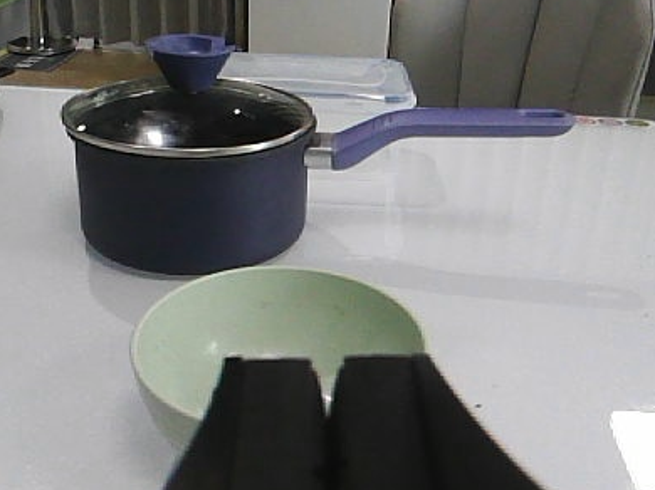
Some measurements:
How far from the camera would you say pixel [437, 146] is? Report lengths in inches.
31.6
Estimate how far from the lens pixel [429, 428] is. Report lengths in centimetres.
10.1
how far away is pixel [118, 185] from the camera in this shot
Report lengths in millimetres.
519
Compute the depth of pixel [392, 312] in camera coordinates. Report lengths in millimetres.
421
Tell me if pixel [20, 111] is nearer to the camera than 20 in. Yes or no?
no
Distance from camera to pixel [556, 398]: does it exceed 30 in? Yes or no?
no
